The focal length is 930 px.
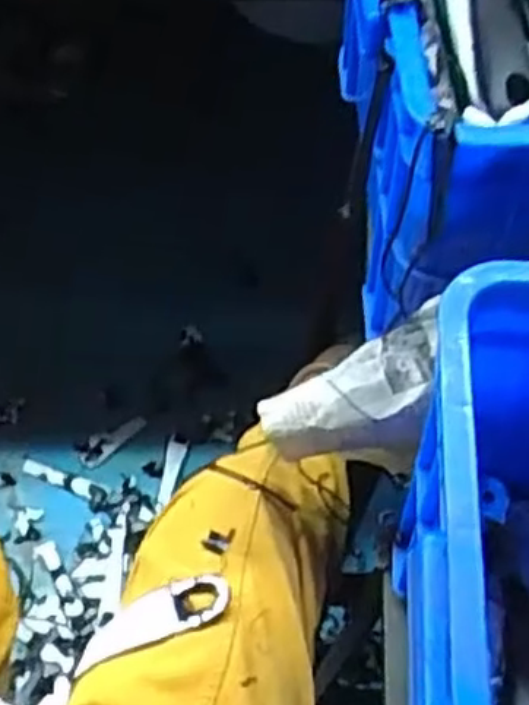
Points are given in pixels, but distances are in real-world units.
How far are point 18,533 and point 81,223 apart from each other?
424 millimetres

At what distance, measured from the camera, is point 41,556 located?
1086 mm

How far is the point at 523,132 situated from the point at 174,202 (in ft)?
2.98

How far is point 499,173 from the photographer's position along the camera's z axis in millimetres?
455

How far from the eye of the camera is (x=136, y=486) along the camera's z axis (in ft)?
3.76

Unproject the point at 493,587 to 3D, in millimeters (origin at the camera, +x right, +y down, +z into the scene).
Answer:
(133, 136, 527)

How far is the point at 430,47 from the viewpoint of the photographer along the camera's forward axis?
22.59 inches

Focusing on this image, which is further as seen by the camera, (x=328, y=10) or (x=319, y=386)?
(x=328, y=10)

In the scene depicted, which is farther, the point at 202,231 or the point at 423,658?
the point at 202,231

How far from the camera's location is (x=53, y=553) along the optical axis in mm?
1088

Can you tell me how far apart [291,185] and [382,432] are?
819 millimetres

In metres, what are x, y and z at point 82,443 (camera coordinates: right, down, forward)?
(-0.229, 0.116, 1.175)

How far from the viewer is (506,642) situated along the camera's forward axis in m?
0.51

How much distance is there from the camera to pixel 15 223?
1.26m

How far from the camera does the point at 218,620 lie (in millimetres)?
480

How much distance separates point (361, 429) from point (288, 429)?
40 millimetres

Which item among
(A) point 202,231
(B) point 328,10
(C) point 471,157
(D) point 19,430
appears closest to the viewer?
(C) point 471,157

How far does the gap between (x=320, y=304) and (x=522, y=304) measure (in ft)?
2.92

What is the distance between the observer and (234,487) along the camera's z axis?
21.37 inches

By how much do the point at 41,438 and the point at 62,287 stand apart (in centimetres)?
25.2

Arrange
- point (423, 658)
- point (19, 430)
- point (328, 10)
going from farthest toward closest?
point (328, 10) > point (19, 430) > point (423, 658)

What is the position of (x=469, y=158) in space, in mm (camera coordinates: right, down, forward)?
(96, -90, 439)

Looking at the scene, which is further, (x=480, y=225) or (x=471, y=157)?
(x=480, y=225)
